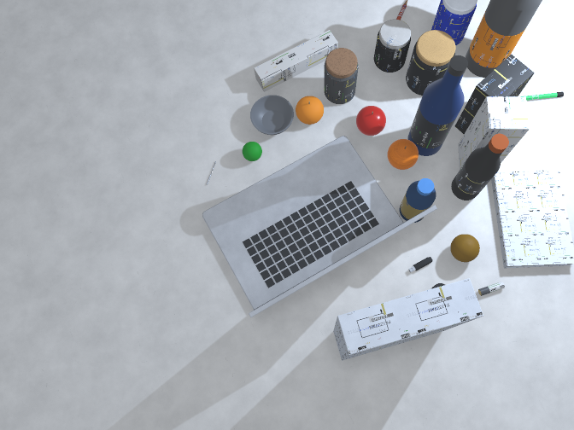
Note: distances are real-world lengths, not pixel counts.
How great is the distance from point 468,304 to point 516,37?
59.6 cm

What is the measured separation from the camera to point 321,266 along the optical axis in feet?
3.55

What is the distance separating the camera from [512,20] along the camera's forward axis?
1.00 metres

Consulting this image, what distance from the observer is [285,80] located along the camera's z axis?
1.22m

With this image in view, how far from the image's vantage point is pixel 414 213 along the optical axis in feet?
3.45

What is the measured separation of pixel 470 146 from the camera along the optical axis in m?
1.05

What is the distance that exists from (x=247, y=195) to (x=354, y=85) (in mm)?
329

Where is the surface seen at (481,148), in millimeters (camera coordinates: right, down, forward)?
(358, -122, 970)

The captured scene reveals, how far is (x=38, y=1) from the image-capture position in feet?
4.36

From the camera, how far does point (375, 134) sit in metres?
1.14

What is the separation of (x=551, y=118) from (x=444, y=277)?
441 millimetres

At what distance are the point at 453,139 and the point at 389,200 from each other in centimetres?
20.0

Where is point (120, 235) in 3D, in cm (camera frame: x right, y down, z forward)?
(-35.1, 4.4, 114.0)

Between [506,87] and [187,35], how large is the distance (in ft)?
2.40

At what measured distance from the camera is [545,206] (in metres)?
1.08

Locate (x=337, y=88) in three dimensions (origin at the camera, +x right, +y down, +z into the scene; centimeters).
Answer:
(10.8, -26.8, 112.8)

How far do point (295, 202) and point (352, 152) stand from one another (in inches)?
6.60

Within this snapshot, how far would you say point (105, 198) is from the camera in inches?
45.94
